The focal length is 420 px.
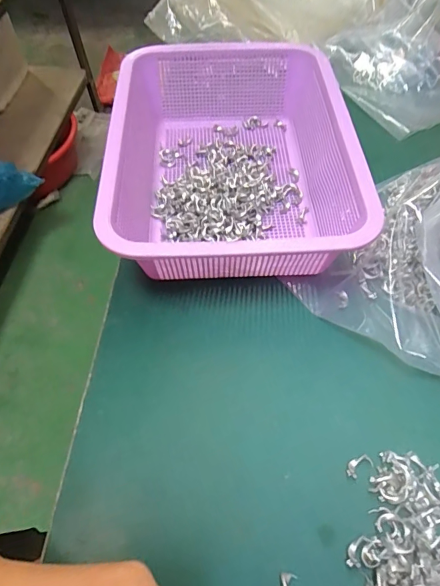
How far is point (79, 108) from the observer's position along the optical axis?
4.940 ft

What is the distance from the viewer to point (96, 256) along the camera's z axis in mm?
1243

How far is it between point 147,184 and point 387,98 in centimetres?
33.4

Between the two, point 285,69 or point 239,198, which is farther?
point 285,69

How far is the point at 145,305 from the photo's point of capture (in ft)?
1.216

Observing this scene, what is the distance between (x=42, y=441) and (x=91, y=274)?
0.488 m

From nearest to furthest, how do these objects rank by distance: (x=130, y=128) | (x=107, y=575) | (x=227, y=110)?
(x=107, y=575) < (x=130, y=128) < (x=227, y=110)

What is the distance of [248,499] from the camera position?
0.930 feet

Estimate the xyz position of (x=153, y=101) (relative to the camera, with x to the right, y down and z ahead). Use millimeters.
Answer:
(-75, -216, 473)

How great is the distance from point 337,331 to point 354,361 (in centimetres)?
2.9

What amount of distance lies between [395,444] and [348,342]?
0.272 feet

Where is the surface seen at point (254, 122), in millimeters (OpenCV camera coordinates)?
(41, -204, 498)

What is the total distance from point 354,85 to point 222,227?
303mm

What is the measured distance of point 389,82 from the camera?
1.745 ft

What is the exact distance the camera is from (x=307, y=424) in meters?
0.313

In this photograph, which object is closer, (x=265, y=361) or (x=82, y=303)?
(x=265, y=361)

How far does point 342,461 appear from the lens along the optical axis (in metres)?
0.296

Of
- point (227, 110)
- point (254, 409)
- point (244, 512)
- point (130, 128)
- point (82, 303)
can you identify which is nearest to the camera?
point (244, 512)

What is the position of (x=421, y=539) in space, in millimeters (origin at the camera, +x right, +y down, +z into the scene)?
(127, 155, 263)

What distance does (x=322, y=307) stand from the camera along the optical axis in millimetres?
365

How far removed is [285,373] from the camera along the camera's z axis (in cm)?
33.5

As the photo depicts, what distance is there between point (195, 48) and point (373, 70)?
0.799 feet

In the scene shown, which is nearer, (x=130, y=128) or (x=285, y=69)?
(x=130, y=128)
